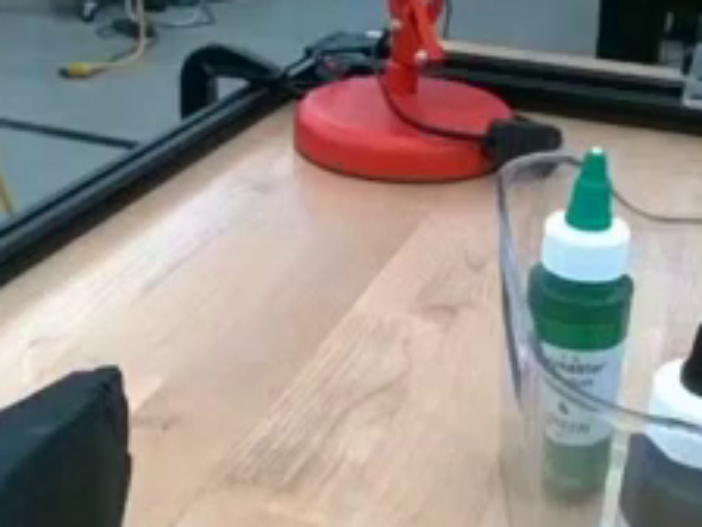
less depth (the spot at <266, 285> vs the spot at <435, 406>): spot at <435, 406>
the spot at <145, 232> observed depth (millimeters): 551
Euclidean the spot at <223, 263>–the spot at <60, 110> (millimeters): 3079
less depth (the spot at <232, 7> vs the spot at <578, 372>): spot at <578, 372>
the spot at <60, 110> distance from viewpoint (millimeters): 3412
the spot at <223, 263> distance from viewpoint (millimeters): 518
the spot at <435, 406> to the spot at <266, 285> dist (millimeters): 125
